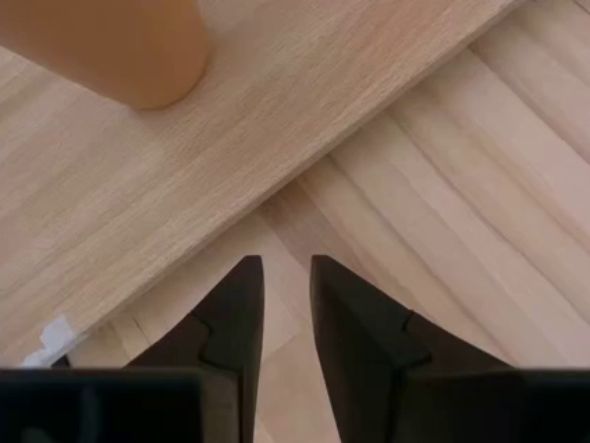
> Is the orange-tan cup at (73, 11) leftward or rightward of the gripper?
Left for the orange-tan cup at (73, 11).
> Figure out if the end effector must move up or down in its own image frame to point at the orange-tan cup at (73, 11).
In the picture, up.
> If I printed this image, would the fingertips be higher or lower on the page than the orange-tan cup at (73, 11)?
The fingertips are lower in the image.
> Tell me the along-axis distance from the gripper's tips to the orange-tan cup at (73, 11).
Roughly 2.1 in.
